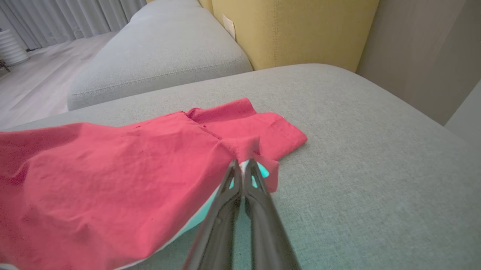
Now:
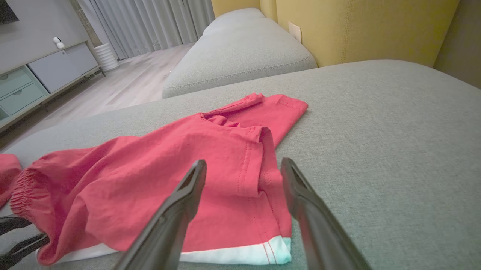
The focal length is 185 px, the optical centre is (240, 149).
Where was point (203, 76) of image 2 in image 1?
[118, 79]
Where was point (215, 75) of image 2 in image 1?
[133, 77]
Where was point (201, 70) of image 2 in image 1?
[115, 71]
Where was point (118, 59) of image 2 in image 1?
[27, 49]
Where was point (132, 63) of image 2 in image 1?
[46, 55]
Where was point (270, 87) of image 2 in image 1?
[188, 101]
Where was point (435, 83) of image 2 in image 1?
[358, 95]
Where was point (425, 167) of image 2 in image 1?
[349, 215]
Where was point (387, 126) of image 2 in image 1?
[310, 157]
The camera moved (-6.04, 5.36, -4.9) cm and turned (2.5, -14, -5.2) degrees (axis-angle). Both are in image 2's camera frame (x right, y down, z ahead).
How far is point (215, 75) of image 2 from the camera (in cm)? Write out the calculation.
In image 1: (133, 77)
Lens distortion: small
Corrected for the turn = (133, 77) rotated by (-2.5, 14, 5.2) degrees = (193, 86)
Parallax in x = 193 - 215 = -22 px
Pixels from centre = 193 - 240 = -47 px
Depth = (focal length * move right - pixels from centre * move ahead) / parallax = (185 * (-6.04) - (-47) * (-4.9)) / (-22) = (-1117.4 - 230.3) / (-22) = -1347.7 / (-22) = 61.3 cm
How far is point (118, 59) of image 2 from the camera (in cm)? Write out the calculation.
In image 1: (27, 49)
Lens distortion: too large to triangulate
Depth: about 349.8 cm
